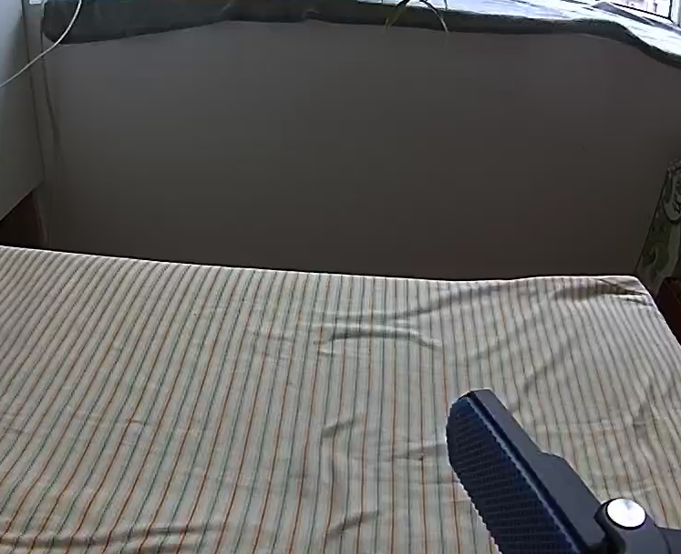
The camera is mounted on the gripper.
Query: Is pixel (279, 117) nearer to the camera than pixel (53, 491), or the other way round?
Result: pixel (53, 491)
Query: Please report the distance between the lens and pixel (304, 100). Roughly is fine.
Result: about 79 centimeters
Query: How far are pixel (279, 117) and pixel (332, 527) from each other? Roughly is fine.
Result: about 64 centimeters
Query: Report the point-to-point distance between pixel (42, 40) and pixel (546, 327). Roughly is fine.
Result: about 80 centimeters
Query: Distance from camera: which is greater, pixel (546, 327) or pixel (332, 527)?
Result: pixel (546, 327)
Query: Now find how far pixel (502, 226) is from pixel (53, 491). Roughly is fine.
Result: about 79 centimeters
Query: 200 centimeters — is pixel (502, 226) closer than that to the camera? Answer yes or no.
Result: yes
